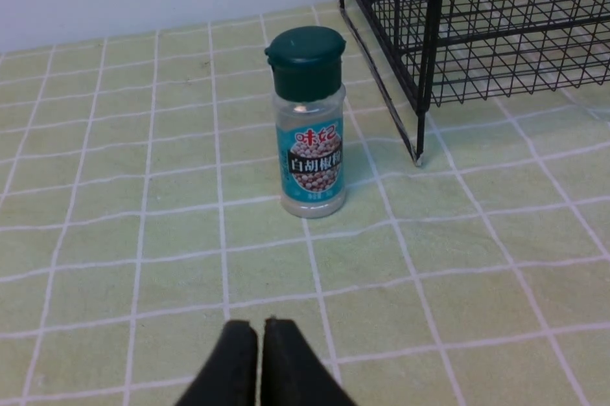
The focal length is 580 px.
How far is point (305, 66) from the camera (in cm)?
27.5
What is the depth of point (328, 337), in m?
0.278
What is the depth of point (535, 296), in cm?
28.0
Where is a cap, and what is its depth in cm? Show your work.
Location: (305, 50)
Endpoints: (299, 27), (319, 99)
Size in the image = √((319 − 299)² + (99 − 27)²) = 75 px
Actual size ≈ 3.8 cm
Distance from the camera = focal length × actual size ÷ size in the image = 580 × 3.8 ÷ 75 = 29.4 cm
